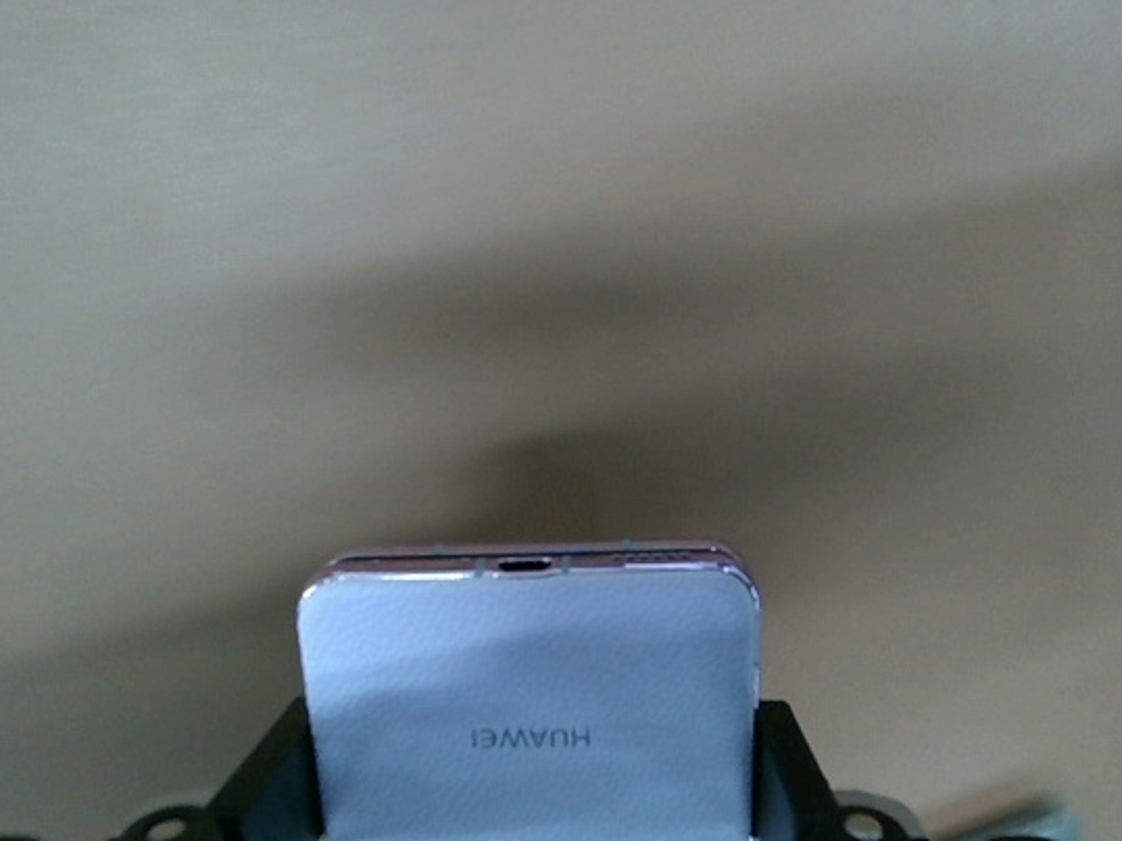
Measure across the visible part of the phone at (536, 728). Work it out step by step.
True size ≈ 7.2 cm
Edges: (311, 728), (751, 728)
Size in pixels = 751 - 311 = 440 px
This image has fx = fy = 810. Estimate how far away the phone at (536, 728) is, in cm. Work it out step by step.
Depth = focal length * true size / size in pixels = 810 * 7.2 / 440 = 13.3 cm
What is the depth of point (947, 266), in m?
0.262
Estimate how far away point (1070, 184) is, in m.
0.265
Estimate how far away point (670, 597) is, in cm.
12.7
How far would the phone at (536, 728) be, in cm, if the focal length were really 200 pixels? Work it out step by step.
Depth = focal length * true size / size in pixels = 200 * 7.2 / 440 = 3.3 cm
